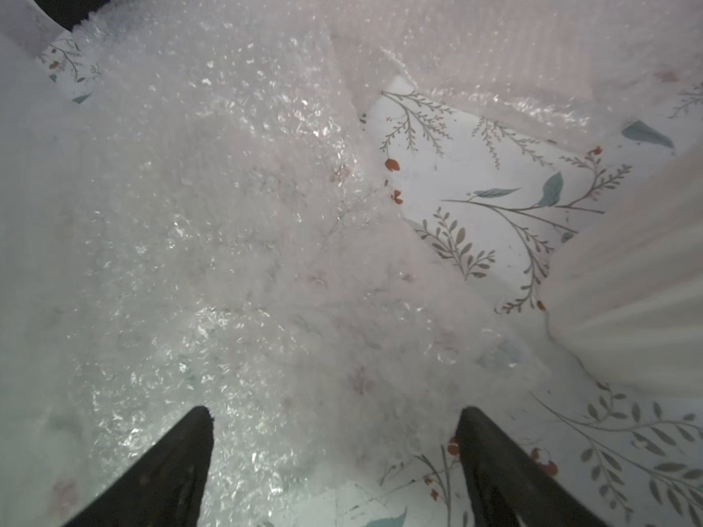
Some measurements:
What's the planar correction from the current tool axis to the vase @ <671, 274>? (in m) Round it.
Right 0.12 m; up 0.04 m
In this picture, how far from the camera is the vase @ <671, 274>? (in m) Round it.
About 0.10 m
